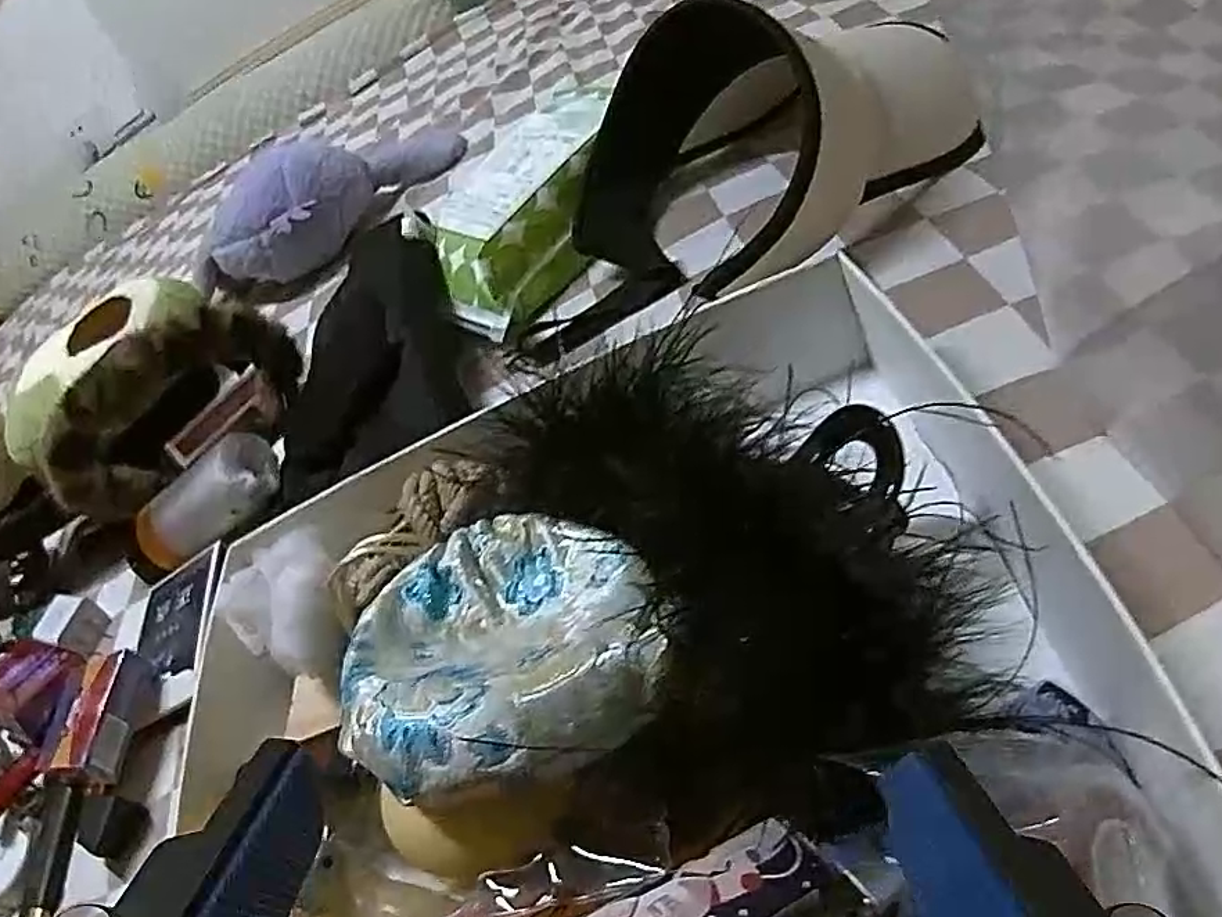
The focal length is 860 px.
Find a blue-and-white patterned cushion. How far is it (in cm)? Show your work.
Position in the image: (500, 654)
Endpoints: (339, 692), (666, 616)
Size in the image = √((666 - 339)² + (692 - 616)²) = 336 px
Real size ≈ 8.2 cm
Distance from the camera = focal length · real size / size in the image = 860 · 8.2 / 336 = 21.0 cm
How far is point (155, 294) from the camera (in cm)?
53.3
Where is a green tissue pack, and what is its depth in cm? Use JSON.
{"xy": [521, 211], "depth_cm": 41.9}
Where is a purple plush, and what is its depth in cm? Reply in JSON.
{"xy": [313, 197], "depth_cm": 55.0}
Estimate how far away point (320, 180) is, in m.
0.555
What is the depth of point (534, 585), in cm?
23.6
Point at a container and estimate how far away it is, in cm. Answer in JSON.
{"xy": [1048, 515], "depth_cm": 18.3}
